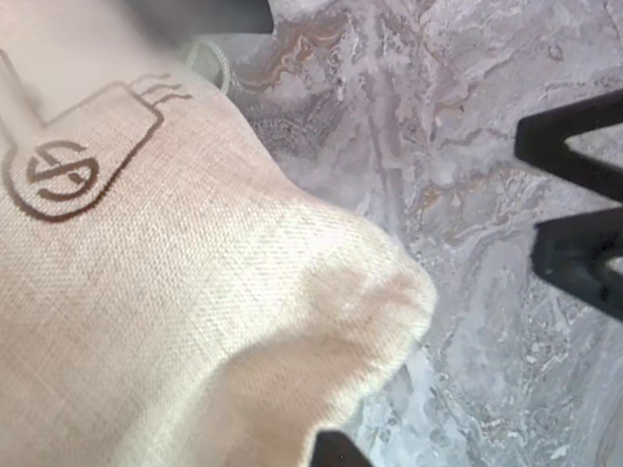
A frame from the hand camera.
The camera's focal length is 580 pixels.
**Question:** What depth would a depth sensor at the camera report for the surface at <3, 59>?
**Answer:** 14.1 centimeters

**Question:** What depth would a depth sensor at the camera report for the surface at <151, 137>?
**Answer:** 15.3 centimeters

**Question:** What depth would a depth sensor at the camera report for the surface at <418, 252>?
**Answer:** 31.7 centimeters

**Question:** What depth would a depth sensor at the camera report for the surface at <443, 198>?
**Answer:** 33.6 centimeters

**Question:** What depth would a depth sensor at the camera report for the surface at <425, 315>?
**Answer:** 17.1 centimeters

